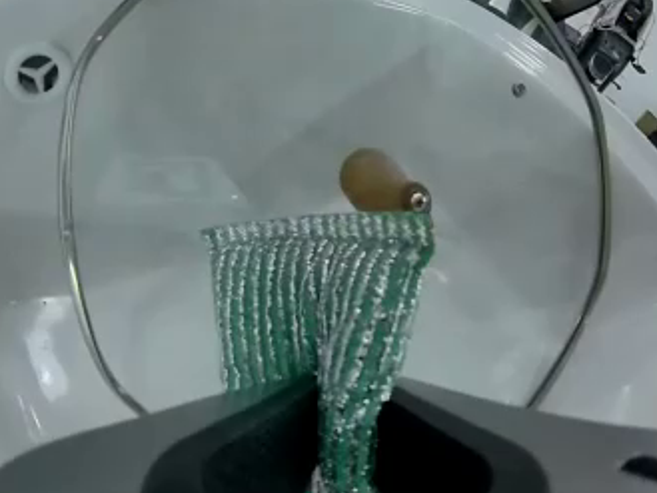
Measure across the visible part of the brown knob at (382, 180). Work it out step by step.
True size ≈ 4.3 cm
Opposite edges: (340, 180), (416, 180)
Size in the image = 416 - 340 = 76 px
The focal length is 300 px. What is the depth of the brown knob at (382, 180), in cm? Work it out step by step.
Depth = focal length × true size / size in the image = 300 × 4.3 / 76 = 17.0 cm
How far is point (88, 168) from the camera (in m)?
0.119
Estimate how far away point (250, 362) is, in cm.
9.2
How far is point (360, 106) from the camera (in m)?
0.218
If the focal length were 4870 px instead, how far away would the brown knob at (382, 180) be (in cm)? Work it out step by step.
Depth = focal length × true size / size in the image = 4870 × 4.3 / 76 = 275.5 cm
